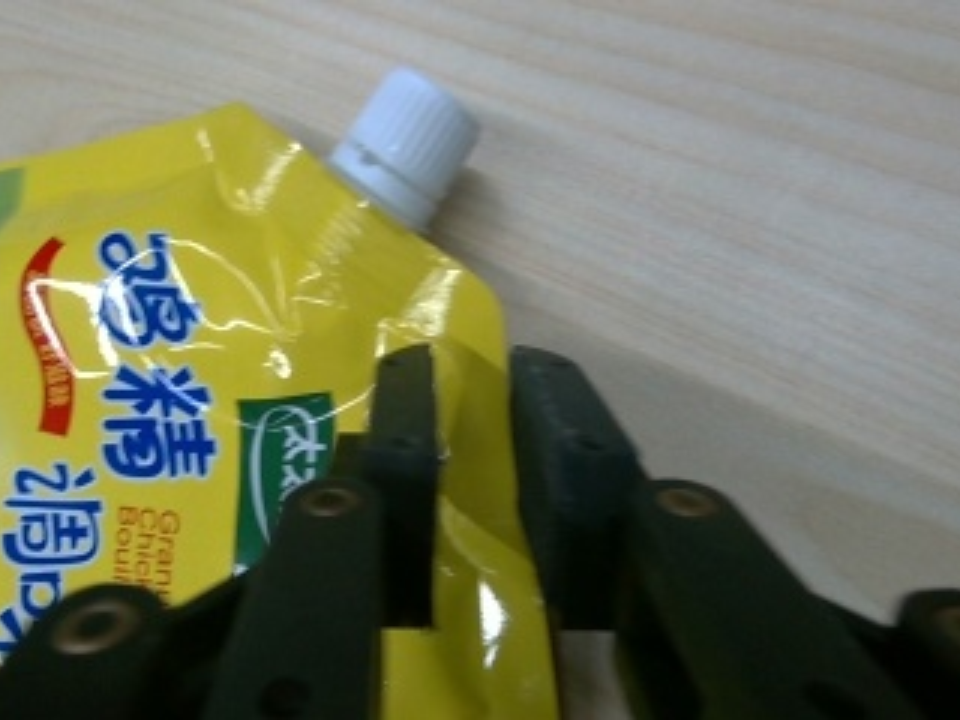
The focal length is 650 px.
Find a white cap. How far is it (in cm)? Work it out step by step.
Location: (400, 154)
Edge pixels: (372, 199), (444, 91)
Size in pixels = √((444 - 372)² + (199 - 91)²) = 130 px
True size ≈ 2.2 cm
Depth = focal length × true size / size in pixels = 650 × 2.2 / 130 = 11.0 cm
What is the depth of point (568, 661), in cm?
9.8
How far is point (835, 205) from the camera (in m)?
0.110
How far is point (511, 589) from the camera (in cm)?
8.7
